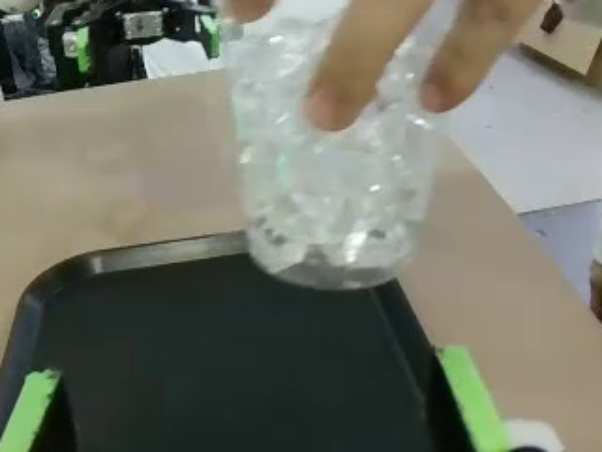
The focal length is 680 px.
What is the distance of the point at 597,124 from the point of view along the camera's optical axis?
277.5 centimetres

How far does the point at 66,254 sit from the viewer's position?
531mm

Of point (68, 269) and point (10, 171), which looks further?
point (10, 171)

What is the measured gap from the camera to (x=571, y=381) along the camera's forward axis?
368 mm

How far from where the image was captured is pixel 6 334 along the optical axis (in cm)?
44.5

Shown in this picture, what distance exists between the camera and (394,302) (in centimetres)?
43.7

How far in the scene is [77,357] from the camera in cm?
42.1

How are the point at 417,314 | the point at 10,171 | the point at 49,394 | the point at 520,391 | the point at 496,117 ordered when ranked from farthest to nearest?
1. the point at 496,117
2. the point at 10,171
3. the point at 417,314
4. the point at 520,391
5. the point at 49,394

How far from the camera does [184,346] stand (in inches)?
16.69

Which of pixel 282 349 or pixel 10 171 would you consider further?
pixel 10 171

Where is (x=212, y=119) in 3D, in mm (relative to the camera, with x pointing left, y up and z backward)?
(97, 119, -749)

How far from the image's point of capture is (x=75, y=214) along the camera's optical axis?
1.926 ft

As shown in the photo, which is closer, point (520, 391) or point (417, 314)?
point (520, 391)

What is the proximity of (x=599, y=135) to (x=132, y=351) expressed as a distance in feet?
8.741

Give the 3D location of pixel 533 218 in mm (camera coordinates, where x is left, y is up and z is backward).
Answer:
(-784, 14, -2219)

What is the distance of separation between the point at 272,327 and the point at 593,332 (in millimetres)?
203

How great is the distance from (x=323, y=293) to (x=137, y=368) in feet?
0.436

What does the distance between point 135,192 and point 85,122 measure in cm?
21.9

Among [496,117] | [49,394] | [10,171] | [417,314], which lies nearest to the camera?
[49,394]

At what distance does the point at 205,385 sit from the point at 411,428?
0.404ft

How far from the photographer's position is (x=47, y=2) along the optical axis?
61.2 cm

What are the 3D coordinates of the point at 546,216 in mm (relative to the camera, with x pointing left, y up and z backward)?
(-826, 18, -2201)

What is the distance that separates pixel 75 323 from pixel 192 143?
29.6cm
